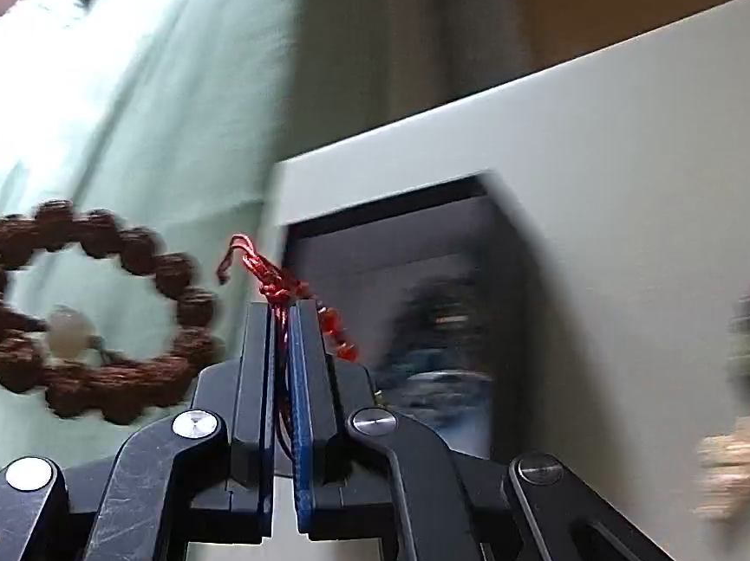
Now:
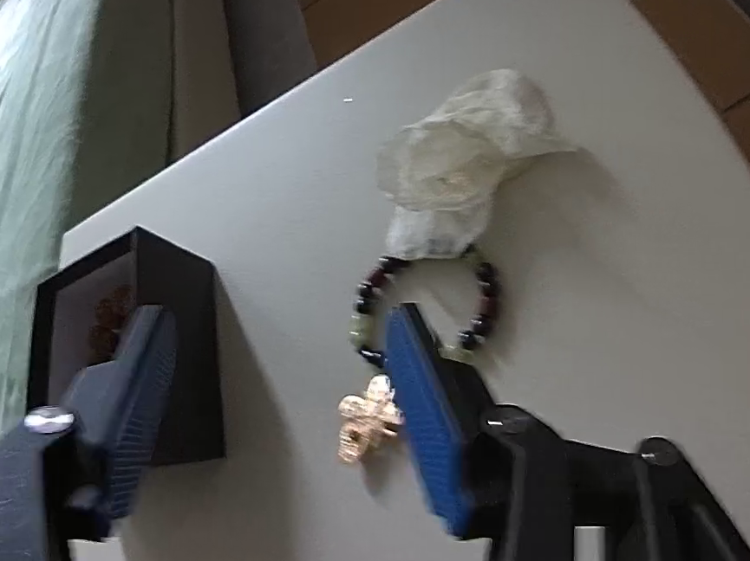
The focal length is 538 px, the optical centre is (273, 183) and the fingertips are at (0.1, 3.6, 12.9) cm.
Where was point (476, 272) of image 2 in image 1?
out of view
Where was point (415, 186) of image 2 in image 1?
out of view
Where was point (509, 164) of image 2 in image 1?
out of view
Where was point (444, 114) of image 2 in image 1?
out of view
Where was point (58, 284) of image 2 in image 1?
[314, 229]
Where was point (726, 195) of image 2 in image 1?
out of view
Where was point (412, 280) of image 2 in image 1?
out of view
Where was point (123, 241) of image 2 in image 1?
[442, 192]
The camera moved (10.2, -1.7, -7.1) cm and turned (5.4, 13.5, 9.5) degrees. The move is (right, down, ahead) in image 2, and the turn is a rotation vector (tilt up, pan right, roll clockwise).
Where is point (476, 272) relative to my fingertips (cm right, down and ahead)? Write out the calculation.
Match in image 1: out of view, so can't triangulate
Depth: about 20.2 cm
Right of the camera: about 8.1 cm
Down from the camera: about 3.6 cm
Offset = (right, down, depth) - fingertips = (8.1, 3.6, 20.2) - (0.1, 3.6, 12.9) = (8.0, 0.0, 7.3) cm
Between the fingers? no
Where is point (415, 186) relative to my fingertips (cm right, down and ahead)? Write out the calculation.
Match in image 1: out of view, so can't triangulate
Depth: about 22.1 cm
Right of the camera: about 6.0 cm
Down from the camera: about 0.1 cm
Offset = (right, down, depth) - fingertips = (6.0, 0.1, 22.1) - (0.1, 3.6, 12.9) = (5.9, -3.5, 9.2) cm
Between the fingers? no
